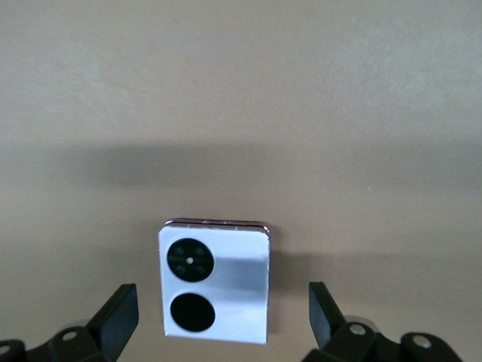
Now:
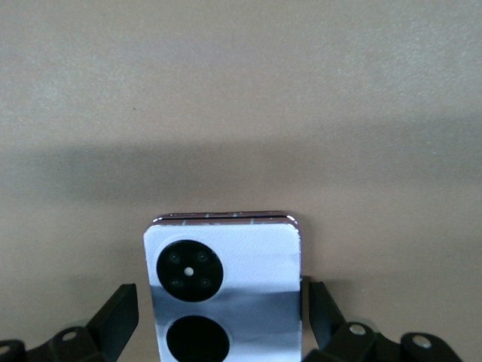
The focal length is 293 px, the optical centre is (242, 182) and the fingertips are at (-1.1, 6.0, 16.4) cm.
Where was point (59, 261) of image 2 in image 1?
[87, 236]
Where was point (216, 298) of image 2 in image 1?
[207, 282]
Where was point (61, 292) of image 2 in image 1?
[86, 260]
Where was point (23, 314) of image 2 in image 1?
[56, 274]
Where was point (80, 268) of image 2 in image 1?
[103, 242]
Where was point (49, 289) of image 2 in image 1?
[77, 256]
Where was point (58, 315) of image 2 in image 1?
[82, 277]
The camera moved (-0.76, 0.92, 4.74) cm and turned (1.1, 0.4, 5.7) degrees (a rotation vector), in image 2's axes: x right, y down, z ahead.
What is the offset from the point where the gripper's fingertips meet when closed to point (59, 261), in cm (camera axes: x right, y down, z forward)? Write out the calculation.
Match in image 1: (87, 236)
Lens distortion: small
Corrected for the turn = (87, 236) rotated by (-1.1, -0.4, -5.7) degrees = (90, 257)
Disparity in x = 90 - 59 = 31 px
Pixels from centre = 90 - 242 = -152 px
Depth = (focal length * move right - pixels from centre * move ahead) / disparity = (293 * (-0.76) - (-152) * 4.74) / 31 = (-222.68 - (-720.48)) / 31 = 497.8 / 31 = 16.1 cm
Right of the camera = (x - centre x) * depth / focal length = (59 - 242) * 16.1 / 293 = -10.1 cm
Down from the camera = (y - centre y) * depth / focal length = (261 - 182) * 16.1 / 293 = 4.3 cm
Offset = (right, down, depth) - fingertips = (-10.1, 4.3, 16.1) - (-1.1, 6.0, 16.4) = (-9.0, -1.7, -0.3) cm
Between the fingers? no
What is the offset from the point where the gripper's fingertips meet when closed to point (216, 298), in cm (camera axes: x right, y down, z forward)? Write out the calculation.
Match in image 1: (207, 282)
Lens distortion: small
Corrected for the turn = (207, 282) rotated by (-1.1, -0.4, -5.7) degrees = (215, 292)
Disparity in y = 292 - 298 = -6 px, too small to triangulate
Depth by eye ≈ 13.0 cm
Right of the camera = (x - centre x) * depth / focal length = (216 - 242) * 13.0 / 293 = -1.2 cm
Down from the camera = (y - centre y) * depth / focal length = (298 - 182) * 13.0 / 293 = 5.1 cm
Offset = (right, down, depth) - fingertips = (-1.2, 5.1, 13.0) - (-1.1, 6.0, 16.4) = (-0.1, -0.9, -3.4) cm
Between the fingers? maybe
